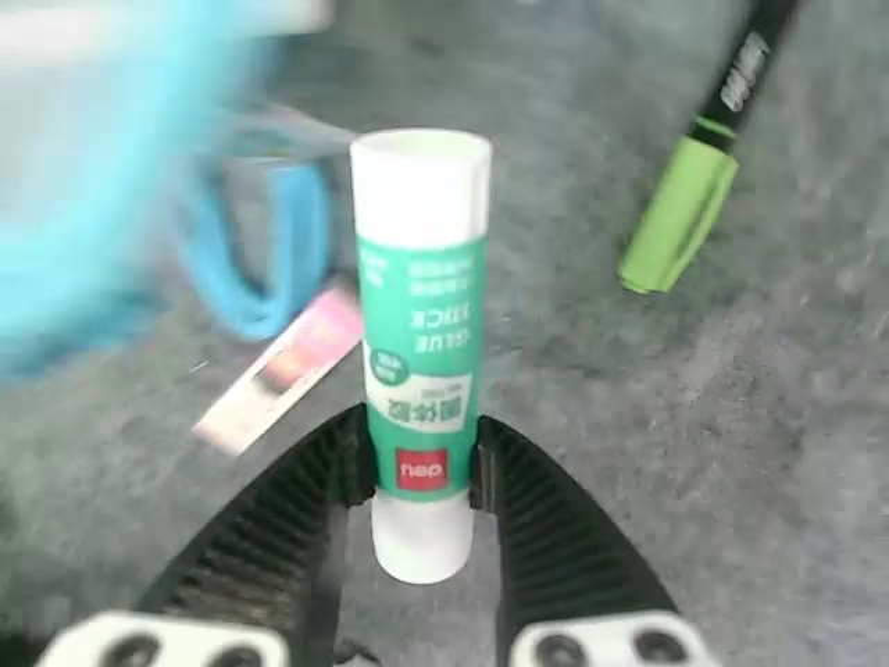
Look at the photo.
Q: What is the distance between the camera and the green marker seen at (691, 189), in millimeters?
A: In camera coordinates, the green marker seen at (691, 189) has a depth of 161 millimeters.
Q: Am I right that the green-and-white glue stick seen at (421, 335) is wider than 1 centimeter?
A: Yes.
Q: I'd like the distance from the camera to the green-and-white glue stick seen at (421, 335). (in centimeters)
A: The z-distance from the camera to the green-and-white glue stick seen at (421, 335) is 10 centimeters.
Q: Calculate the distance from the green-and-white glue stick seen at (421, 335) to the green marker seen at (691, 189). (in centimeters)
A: In the real scene, the green-and-white glue stick seen at (421, 335) and the green marker seen at (691, 189) are separated by 10 centimeters, point to point.
